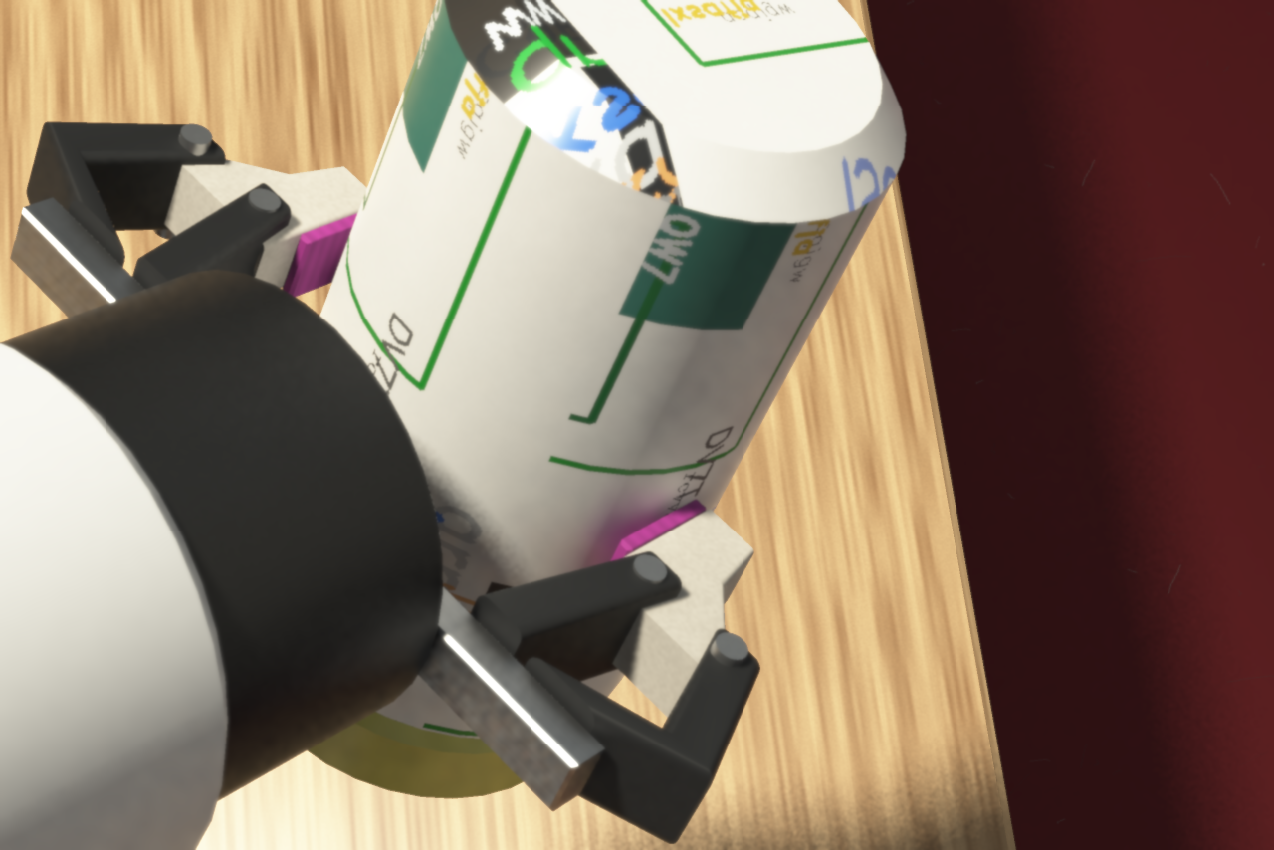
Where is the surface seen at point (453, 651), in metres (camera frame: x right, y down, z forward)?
(-0.023, 0.028, 0.311)

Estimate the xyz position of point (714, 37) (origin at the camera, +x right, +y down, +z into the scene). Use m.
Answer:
(0.010, -0.049, 0.318)

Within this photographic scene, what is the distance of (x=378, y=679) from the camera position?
1.004 feet

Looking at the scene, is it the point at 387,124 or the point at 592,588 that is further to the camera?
the point at 387,124

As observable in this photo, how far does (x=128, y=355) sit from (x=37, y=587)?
40 millimetres

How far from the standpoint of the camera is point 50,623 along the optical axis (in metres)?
0.258

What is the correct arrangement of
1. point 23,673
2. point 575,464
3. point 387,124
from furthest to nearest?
point 387,124, point 575,464, point 23,673

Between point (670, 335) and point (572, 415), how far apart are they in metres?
0.018

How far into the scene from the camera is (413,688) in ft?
1.175

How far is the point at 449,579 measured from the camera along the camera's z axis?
0.344 m

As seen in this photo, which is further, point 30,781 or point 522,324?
point 522,324

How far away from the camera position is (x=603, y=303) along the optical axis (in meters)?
0.310

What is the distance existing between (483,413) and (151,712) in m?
0.073

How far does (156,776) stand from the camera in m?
0.270

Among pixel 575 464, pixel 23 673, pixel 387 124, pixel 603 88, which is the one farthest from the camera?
pixel 387 124

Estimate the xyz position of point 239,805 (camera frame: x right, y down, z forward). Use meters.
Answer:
(-0.091, 0.087, 0.574)

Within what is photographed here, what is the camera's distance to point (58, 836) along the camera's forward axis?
26.1 centimetres

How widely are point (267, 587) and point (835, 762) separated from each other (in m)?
0.308

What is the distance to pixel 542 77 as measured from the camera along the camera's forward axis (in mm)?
302

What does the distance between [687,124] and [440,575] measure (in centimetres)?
6.2

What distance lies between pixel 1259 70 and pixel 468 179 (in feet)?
3.739

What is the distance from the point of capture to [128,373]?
0.940ft

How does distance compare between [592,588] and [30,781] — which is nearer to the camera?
[30,781]
